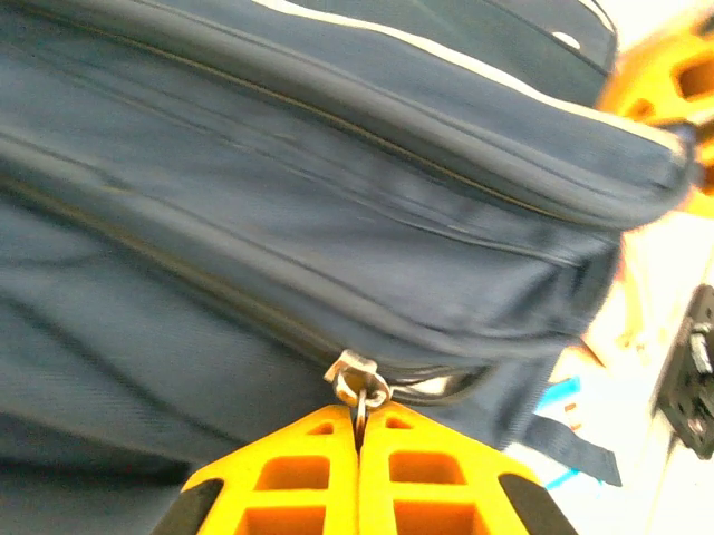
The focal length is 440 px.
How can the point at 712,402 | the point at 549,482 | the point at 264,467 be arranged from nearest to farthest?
the point at 264,467, the point at 549,482, the point at 712,402

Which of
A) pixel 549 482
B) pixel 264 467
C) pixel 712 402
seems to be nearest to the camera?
pixel 264 467

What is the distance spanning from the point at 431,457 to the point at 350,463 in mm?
14

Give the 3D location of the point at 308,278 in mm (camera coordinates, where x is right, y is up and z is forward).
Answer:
(-9, -3, 89)

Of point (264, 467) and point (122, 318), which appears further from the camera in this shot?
point (122, 318)

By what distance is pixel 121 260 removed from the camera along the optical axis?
3.87 inches

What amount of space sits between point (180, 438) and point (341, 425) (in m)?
0.044

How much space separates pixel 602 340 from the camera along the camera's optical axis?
0.353 meters

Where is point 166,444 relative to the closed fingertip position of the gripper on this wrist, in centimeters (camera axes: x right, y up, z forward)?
(-4.3, -0.7, 0.5)

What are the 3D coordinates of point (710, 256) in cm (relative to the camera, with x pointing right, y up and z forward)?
(43.2, 0.9, 52.0)

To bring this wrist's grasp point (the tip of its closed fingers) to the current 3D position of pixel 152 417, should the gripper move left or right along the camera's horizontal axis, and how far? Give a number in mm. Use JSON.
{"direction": "left", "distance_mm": 47}

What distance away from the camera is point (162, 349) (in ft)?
0.317

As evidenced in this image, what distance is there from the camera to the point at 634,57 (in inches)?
5.11

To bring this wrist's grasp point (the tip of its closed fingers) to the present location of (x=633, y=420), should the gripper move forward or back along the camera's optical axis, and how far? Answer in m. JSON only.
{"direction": "forward", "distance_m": 0.248}

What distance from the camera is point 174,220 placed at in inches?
3.51

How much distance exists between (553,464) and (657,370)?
0.572 feet

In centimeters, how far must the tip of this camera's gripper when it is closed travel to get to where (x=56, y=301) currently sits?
7.2

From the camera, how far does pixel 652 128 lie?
124mm

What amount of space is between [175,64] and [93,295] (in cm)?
5.5

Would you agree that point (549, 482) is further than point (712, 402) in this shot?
No

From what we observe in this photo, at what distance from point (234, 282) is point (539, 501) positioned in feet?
0.216

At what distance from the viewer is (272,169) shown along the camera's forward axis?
0.096 m

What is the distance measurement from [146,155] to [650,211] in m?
0.116

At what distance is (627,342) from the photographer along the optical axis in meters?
0.371

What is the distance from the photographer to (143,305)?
9.7 centimetres

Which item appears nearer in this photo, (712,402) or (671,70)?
(671,70)

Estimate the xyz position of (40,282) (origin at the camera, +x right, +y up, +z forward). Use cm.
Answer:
(-7.0, -0.4, 9.7)
